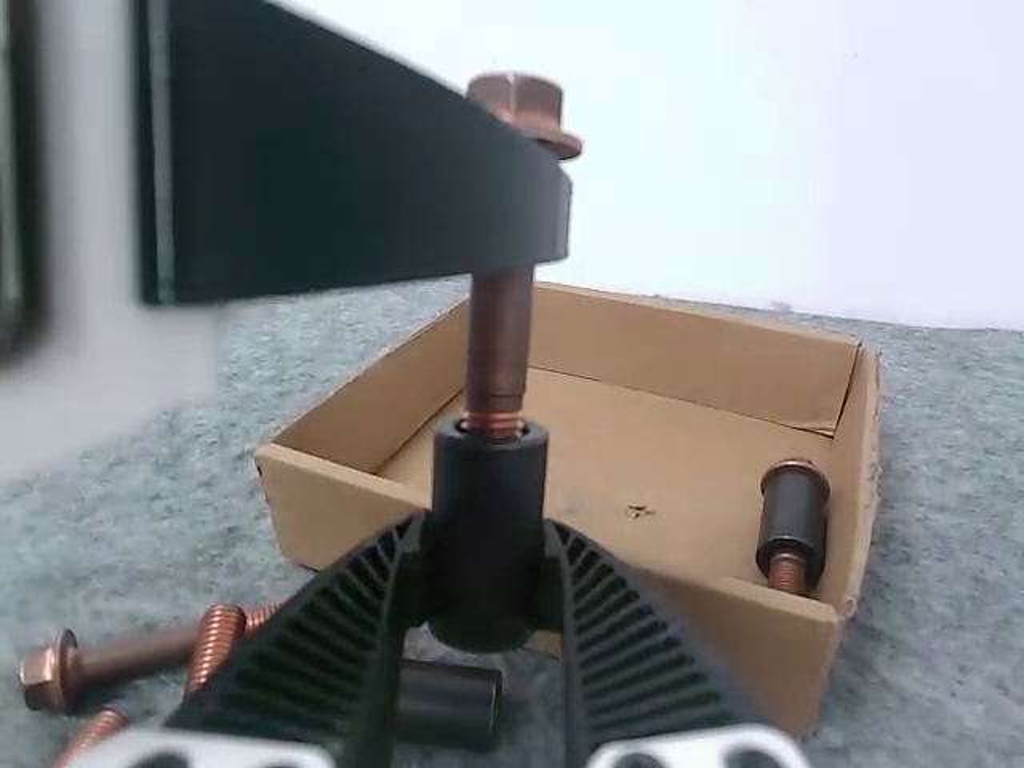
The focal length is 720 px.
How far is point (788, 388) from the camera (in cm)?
27.8
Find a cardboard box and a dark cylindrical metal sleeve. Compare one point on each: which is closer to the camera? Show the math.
Cardboard box: at (666, 400), depth: about 29.9 cm
Dark cylindrical metal sleeve: at (794, 487), depth: about 22.0 cm
Depths: 22.0 < 29.9
Closer to the camera: dark cylindrical metal sleeve
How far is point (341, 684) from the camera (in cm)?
8.4
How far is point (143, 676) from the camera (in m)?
0.176
